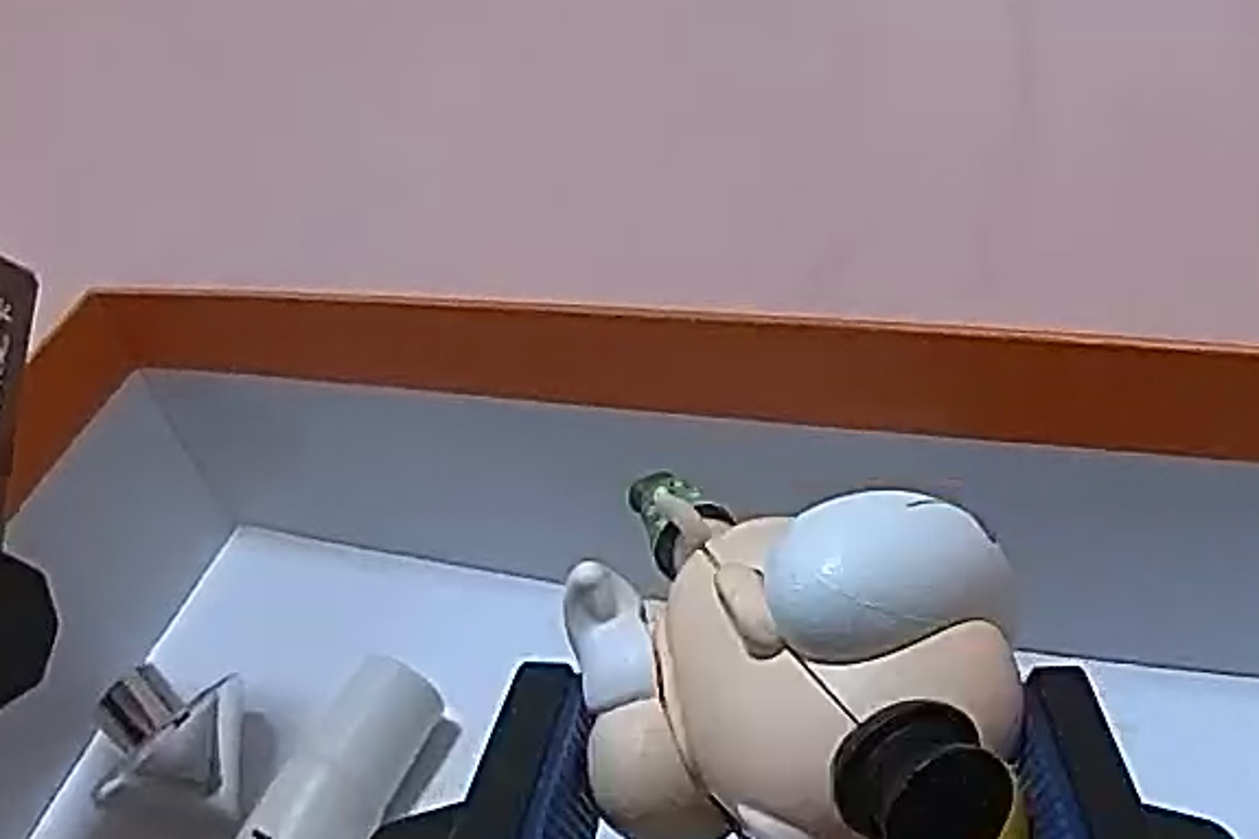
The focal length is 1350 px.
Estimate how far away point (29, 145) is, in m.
0.474
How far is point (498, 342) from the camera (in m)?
0.202
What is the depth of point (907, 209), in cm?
31.1
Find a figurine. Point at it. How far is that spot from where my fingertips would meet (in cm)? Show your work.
Where the fingertips would meet: at (800, 736), depth ≈ 12.9 cm
Figurine: at (819, 695), depth ≈ 10.2 cm
Forward = object depth - fingertip depth = 10.2 - 12.9 = -2.7 cm
Right of the fingertips ≈ 0.1 cm
Down from the fingertips ≈ -1.1 cm
Distance = √(forward² + right² + down²) = √((-2.7)² + 0.1² + (-1.1)²) = 2.9 cm
